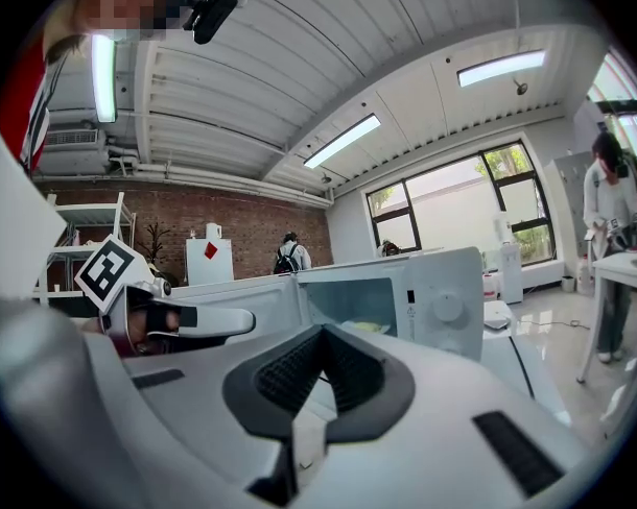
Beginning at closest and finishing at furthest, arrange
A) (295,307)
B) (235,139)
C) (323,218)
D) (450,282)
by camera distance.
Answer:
(450,282) → (295,307) → (235,139) → (323,218)

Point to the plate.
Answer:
[368, 324]

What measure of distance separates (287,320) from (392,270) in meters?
0.29

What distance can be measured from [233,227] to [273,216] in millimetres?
774

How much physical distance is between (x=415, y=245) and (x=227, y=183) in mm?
3290

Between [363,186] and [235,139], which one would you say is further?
[363,186]

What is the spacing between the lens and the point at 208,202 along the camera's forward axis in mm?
2017

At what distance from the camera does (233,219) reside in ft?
7.48

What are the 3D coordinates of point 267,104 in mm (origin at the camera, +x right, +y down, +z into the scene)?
(-550, -1582, 1235)

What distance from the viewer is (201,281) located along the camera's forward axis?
1397 millimetres

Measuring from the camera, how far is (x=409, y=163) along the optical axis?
7.452ft

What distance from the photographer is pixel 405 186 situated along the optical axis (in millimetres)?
2611

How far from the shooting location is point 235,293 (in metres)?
0.32

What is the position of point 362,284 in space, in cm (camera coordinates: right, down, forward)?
(15.8, 10.7, 54.7)

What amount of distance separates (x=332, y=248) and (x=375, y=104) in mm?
2906

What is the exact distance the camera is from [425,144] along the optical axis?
2003 mm

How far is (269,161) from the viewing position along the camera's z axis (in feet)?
7.24

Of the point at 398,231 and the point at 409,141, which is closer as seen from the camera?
the point at 409,141
